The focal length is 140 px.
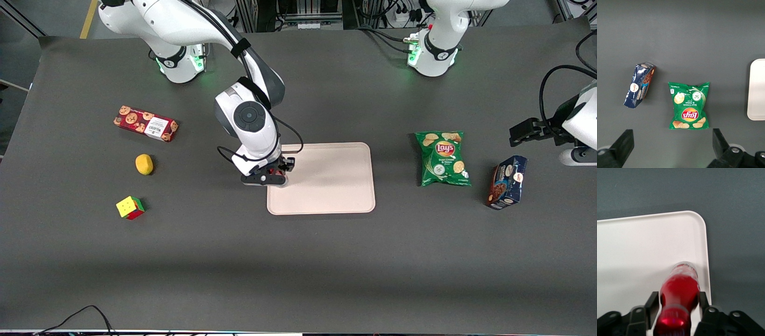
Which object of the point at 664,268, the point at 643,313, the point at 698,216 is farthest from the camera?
the point at 664,268

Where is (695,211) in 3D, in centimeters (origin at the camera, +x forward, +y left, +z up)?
(26.3, -2.9, 7.9)

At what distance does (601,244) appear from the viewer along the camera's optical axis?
0.925 ft

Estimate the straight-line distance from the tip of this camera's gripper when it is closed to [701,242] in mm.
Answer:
140

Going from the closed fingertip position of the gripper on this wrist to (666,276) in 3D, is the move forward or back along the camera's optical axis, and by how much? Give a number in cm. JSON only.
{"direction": "forward", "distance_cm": 12.7}

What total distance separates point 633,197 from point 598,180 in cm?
7.5

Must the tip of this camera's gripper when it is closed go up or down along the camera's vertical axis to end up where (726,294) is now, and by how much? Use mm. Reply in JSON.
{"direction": "down", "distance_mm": 38}

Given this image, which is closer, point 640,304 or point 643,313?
point 643,313

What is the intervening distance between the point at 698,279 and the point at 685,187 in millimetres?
184

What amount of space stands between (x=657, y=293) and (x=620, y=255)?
0.17 m

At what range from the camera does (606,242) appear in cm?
28.1

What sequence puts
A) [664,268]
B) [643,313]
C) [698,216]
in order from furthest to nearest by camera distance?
[664,268]
[698,216]
[643,313]

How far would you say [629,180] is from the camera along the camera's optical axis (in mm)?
263

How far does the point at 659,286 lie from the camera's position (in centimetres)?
28.6

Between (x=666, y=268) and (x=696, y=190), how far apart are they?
6.53 inches

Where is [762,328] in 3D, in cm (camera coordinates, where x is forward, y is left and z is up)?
(8.1, -5.0, -4.8)

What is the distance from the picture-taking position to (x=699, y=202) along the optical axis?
10.26 inches

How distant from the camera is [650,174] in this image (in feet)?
0.85

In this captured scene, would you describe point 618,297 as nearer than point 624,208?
No

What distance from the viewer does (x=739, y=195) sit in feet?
0.83

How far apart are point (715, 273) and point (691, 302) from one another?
0.484 feet

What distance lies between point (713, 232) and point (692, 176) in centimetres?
11.4

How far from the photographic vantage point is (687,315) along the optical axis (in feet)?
0.38

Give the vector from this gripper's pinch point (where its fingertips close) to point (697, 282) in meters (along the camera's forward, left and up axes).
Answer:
(0.027, -0.028, 0.012)

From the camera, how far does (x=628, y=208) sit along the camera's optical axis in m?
0.27

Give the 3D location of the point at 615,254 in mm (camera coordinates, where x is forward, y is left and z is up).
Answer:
(283, 135, -5)

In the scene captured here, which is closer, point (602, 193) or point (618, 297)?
point (602, 193)
